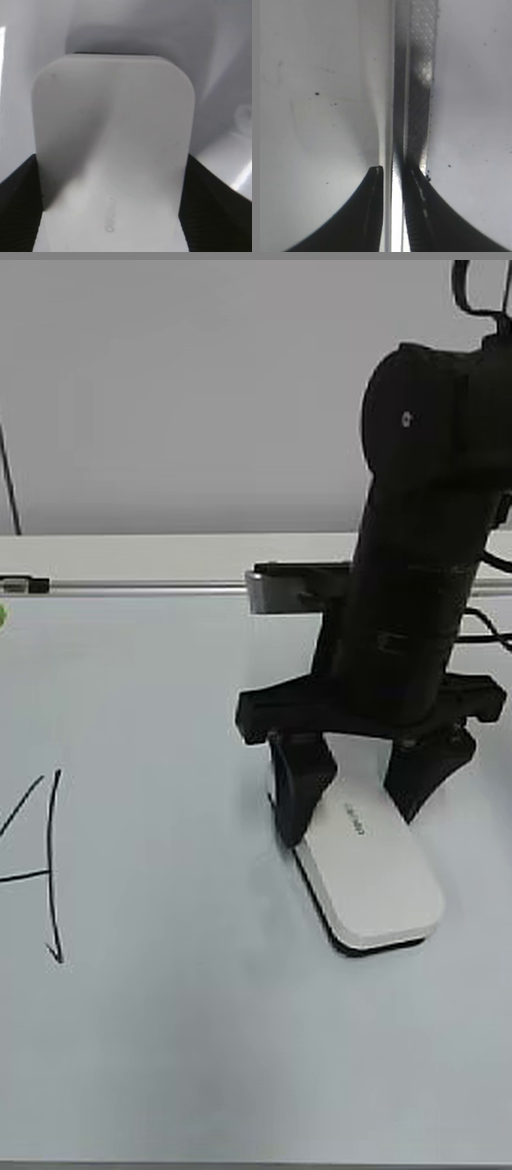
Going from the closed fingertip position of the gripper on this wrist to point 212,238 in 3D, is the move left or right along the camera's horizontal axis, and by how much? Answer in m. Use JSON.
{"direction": "right", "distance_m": 0.034}

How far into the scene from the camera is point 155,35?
128 millimetres

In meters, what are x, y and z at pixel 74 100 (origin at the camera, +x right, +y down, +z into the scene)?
(-0.019, -0.010, 0.095)

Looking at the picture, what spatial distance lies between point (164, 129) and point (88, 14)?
2.83 inches

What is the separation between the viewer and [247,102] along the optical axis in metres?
0.138

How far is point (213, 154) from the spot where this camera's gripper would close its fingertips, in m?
0.068

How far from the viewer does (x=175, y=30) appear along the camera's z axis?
0.126 m

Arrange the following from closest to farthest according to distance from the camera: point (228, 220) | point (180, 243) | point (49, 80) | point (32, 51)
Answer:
1. point (228, 220)
2. point (49, 80)
3. point (32, 51)
4. point (180, 243)

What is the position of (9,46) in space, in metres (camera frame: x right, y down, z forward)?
(-0.059, -0.040, 0.127)

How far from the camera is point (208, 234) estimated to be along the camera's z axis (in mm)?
85

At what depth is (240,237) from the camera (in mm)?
66

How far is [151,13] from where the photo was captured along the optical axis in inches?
4.87

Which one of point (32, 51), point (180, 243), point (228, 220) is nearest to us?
point (228, 220)

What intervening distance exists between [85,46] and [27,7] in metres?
0.033

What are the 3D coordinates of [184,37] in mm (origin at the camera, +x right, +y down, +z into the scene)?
(28, -43, 126)

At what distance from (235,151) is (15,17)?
138 millimetres

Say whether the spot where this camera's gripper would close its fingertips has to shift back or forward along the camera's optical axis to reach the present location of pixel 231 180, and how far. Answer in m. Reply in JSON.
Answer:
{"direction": "forward", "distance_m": 0.041}

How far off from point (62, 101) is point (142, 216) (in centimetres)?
6.1

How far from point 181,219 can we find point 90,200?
3.9 cm

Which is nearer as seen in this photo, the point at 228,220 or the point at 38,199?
the point at 228,220

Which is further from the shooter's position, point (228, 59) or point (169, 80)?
point (228, 59)

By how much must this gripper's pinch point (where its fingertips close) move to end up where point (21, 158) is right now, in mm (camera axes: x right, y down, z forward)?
(-57, -1, 36)

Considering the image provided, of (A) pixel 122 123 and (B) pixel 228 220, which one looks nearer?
(B) pixel 228 220

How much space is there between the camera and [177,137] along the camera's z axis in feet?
0.337

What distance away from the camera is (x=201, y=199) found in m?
0.090

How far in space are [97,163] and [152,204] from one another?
0.031 metres

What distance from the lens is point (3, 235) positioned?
2.85 inches
